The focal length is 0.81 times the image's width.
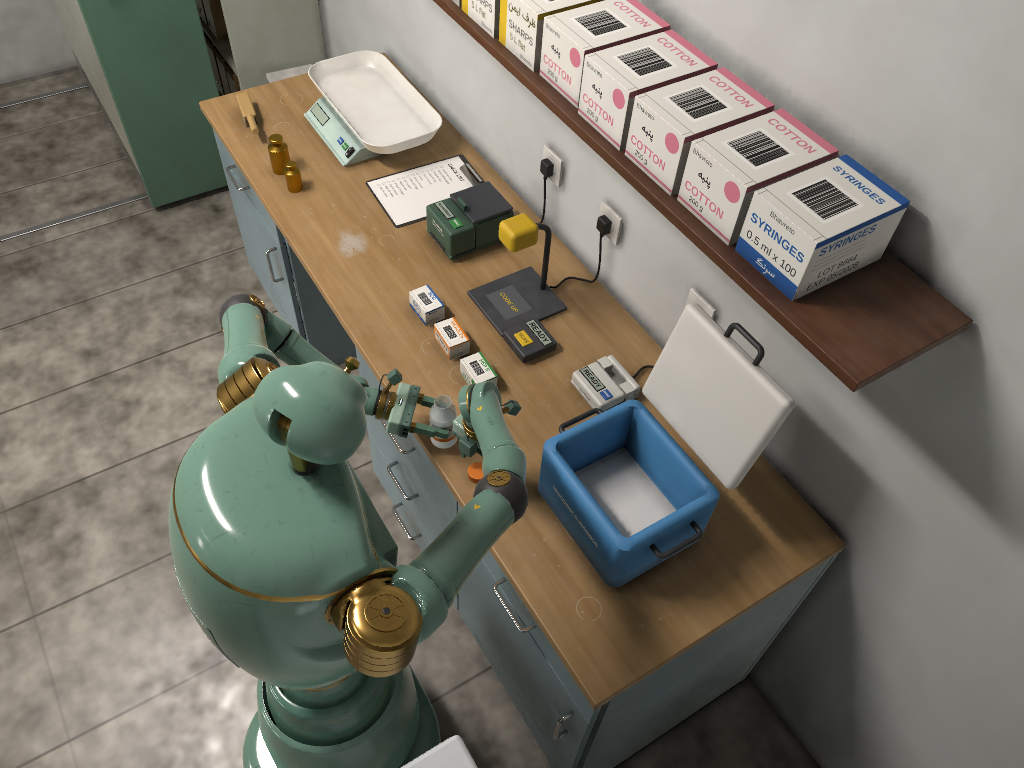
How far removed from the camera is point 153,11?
9.698ft

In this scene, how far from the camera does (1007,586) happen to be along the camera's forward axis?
1461 millimetres

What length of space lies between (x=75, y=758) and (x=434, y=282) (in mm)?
1556

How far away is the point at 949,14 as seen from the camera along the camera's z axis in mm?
1155

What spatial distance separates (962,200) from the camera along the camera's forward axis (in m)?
1.248

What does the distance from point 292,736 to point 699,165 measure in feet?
4.550

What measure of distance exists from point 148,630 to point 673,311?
5.665 feet

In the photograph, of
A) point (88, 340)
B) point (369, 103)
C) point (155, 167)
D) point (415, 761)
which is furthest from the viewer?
point (155, 167)

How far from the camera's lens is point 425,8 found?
2.526 metres

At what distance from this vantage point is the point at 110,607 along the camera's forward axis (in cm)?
244.4

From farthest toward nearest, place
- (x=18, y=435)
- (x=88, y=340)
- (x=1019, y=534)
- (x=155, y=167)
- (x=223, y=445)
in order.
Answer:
(x=155, y=167)
(x=88, y=340)
(x=18, y=435)
(x=1019, y=534)
(x=223, y=445)

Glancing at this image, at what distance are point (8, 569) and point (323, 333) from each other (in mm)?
1187

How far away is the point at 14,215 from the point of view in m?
3.472

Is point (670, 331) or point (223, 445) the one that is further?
point (670, 331)

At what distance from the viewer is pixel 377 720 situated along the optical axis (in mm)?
1766

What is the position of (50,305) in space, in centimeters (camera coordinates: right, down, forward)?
(-174.5, -29.7, 316.9)

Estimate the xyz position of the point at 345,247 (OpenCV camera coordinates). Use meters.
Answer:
(-0.453, -0.371, 2.280)

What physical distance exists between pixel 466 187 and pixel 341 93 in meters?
0.550

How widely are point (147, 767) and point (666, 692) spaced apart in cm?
136.7

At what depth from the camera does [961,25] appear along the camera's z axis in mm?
1147

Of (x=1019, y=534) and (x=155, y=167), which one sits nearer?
(x=1019, y=534)

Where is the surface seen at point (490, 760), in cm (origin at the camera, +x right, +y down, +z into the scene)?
(-5.7, 100.2, 223.1)

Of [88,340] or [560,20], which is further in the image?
[88,340]
